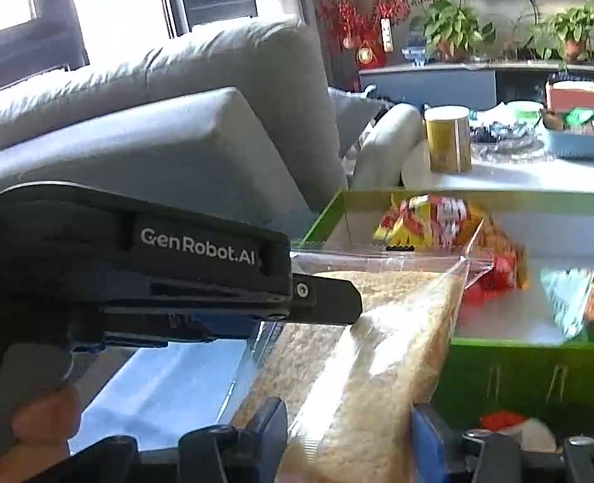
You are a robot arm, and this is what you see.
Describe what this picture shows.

A black gripper labelled GenRobot.AI is at a clear plastic package of tan, bread-like food beside a green-edged box of snack packets, with a grey sofa and potted plants in the background.

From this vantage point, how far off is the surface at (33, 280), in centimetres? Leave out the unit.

9.4

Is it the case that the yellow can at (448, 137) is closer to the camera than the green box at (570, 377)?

No.

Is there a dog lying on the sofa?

No, there isn't.

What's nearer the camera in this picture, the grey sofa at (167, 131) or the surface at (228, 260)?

surface at (228, 260)

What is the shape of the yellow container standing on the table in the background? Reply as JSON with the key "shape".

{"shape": "cylindrical"}

